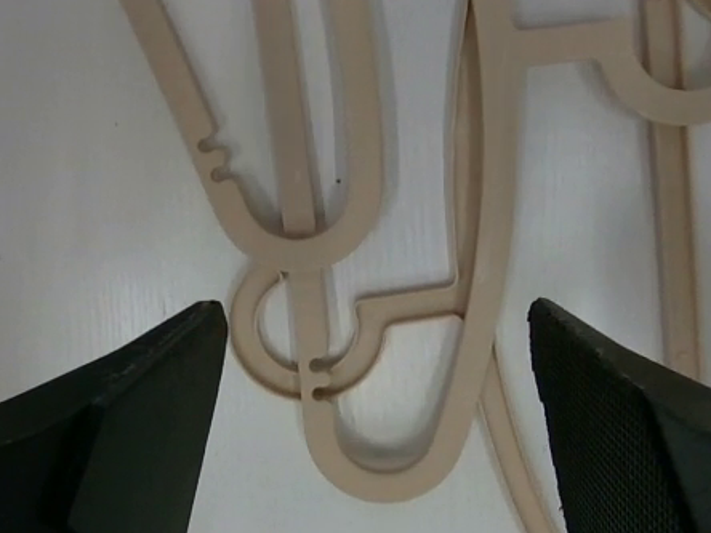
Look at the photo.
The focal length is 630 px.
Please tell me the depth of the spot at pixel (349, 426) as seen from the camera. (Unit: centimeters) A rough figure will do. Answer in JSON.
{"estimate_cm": 33}
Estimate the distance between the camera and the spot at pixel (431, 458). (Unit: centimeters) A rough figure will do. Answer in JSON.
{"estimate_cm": 32}
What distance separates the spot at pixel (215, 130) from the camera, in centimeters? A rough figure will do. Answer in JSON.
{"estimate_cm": 29}
